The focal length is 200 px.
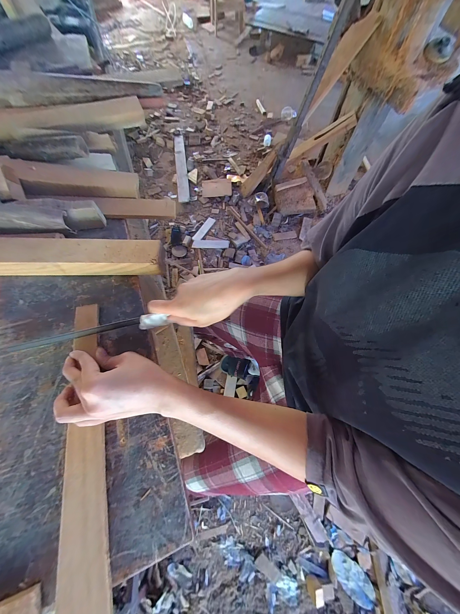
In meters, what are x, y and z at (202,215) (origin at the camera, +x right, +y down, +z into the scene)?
(-0.174, -0.581, 1.271)

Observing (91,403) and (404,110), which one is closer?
(91,403)

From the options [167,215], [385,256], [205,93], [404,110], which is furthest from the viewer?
[205,93]

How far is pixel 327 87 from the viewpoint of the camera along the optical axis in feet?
3.065

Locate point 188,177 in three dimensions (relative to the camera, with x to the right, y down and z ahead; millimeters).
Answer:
(-279, -880, 1361)

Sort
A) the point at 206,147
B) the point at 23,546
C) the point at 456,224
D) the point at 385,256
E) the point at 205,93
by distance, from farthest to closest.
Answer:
the point at 205,93 > the point at 206,147 > the point at 23,546 > the point at 385,256 > the point at 456,224

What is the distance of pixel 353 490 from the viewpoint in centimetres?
19.7

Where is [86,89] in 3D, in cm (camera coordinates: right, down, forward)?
(-29.6, -44.8, 41.3)

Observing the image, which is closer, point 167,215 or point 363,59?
point 167,215

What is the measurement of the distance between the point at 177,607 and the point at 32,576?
854 mm

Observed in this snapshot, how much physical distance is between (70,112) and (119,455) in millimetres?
614

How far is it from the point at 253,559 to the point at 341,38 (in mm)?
2070

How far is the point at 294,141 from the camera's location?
3.497 ft

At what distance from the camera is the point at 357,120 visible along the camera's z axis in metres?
1.008

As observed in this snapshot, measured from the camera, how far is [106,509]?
22.6 centimetres

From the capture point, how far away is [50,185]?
1.149 feet

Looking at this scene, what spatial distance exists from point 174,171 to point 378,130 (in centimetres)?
123.4

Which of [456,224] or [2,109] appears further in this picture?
[2,109]

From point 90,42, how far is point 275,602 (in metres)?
2.083

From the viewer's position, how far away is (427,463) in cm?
15.1

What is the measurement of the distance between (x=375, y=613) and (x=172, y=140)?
2585 mm

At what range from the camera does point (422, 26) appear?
70.1 cm

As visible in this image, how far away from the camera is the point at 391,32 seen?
0.772 meters
